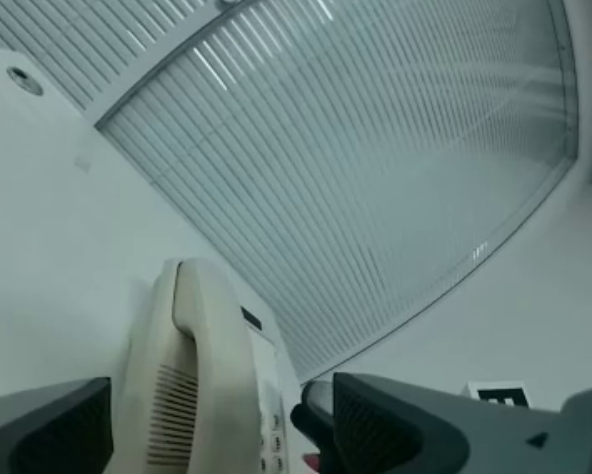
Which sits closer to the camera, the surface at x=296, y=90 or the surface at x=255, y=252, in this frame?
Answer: The surface at x=296, y=90.
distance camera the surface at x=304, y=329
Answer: Approx. 80.7 centimetres.
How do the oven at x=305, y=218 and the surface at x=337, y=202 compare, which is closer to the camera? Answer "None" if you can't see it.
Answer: None
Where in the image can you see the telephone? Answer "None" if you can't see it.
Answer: x=195, y=449
